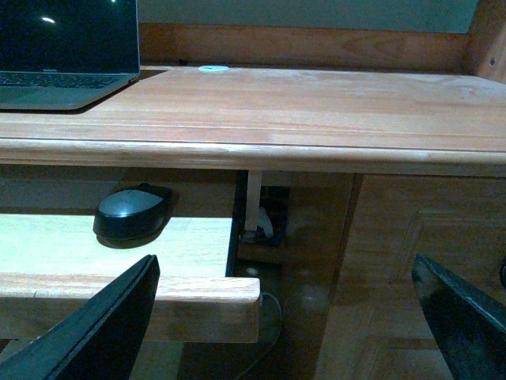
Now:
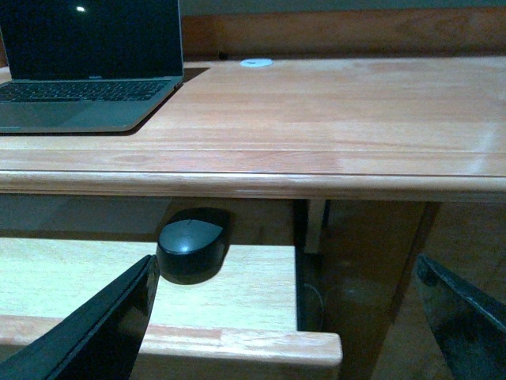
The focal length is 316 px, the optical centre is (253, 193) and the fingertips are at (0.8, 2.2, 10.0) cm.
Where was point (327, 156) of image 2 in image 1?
[261, 132]
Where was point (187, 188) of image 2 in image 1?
[128, 156]
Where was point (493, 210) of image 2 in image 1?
[407, 184]
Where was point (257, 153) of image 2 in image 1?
[197, 129]
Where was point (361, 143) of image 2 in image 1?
[294, 125]
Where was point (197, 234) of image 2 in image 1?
[136, 201]
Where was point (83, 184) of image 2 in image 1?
[22, 152]
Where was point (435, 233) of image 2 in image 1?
[360, 206]
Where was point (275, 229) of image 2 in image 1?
[216, 204]
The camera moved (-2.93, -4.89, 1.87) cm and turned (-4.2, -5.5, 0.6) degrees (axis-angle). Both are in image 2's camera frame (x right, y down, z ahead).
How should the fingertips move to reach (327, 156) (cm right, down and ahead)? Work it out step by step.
Match in image 1: (261, 132)
Lens distortion: small
With the camera's turn undone = (261, 132) rotated by (4.2, 5.5, -0.6) degrees = (291, 107)
Shift in y = 107 - 156 = -49 px
Pixels from centre = 107 - 193 = -86 px
Depth = (focal length * move down - pixels from centre * move ahead) / shift = (316 * (-4.89) - (-86) * 1.87) / (-49) = (-1545.24 - (-160.82)) / (-49) = -1384.42 / (-49) = 28.3 cm
Right of the camera = (x - centre x) * depth / focal length = (327 - 253) * 28.3 / 316 = 6.6 cm
Down from the camera = (y - centre y) * depth / focal length = (156 - 193) * 28.3 / 316 = -3.3 cm
Offset = (right, down, depth) - fingertips = (6.6, -3.3, 28.3) - (0.8, 2.2, 10.0) = (5.8, -5.5, 18.3) cm
Between the fingers? no
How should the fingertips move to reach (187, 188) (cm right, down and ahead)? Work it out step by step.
Match in image 1: (128, 156)
Lens distortion: small
With the camera's turn undone = (128, 156) rotated by (4.2, 5.5, -0.6) degrees = (160, 135)
Shift in y = 135 - 188 = -53 px
Pixels from centre = 135 - 193 = -58 px
Depth = (focal length * move down - pixels from centre * move ahead) / shift = (316 * (-4.89) - (-58) * 1.87) / (-53) = (-1545.24 - (-108.46)) / (-53) = -1436.78 / (-53) = 27.1 cm
Right of the camera = (x - centre x) * depth / focal length = (187 - 253) * 27.1 / 316 = -5.7 cm
Down from the camera = (y - centre y) * depth / focal length = (188 - 193) * 27.1 / 316 = -0.4 cm
Offset = (right, down, depth) - fingertips = (-5.7, -0.4, 27.1) - (0.8, 2.2, 10.0) = (-6.5, -2.6, 17.1) cm
Between the fingers? no
